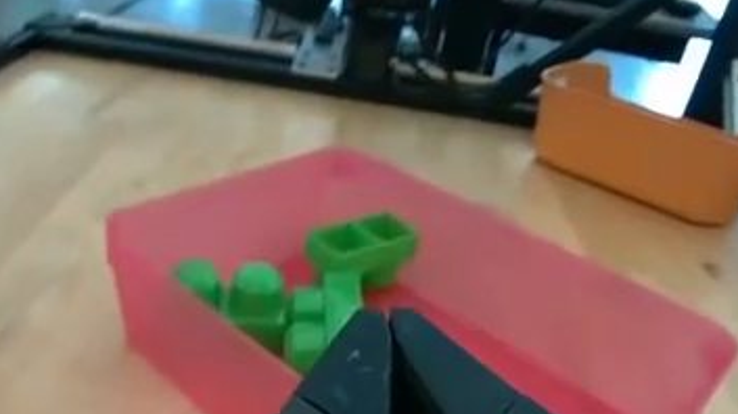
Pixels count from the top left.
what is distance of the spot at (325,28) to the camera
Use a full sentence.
The spot at (325,28) appears at a camera distance of 81 centimetres.

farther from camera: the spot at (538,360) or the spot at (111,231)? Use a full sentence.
Looking at the spot at (538,360) and the spot at (111,231), the one further back is the spot at (538,360).

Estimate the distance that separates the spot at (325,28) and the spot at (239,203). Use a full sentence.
Measured in 3D, the distance from the spot at (325,28) to the spot at (239,203) is 47 centimetres.

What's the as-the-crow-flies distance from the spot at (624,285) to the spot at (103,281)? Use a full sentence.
Between the spot at (624,285) and the spot at (103,281), the distance is 28 centimetres.

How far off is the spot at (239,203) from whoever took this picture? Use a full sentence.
The spot at (239,203) lies at roughly 39 centimetres from the camera.

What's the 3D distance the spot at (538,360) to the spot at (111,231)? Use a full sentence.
The distance of the spot at (538,360) from the spot at (111,231) is about 24 centimetres.

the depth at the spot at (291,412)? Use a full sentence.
Relative to the camera, the spot at (291,412) sits at a depth of 7 centimetres.

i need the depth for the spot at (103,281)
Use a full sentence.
The camera's distance to the spot at (103,281) comes out to 38 centimetres.

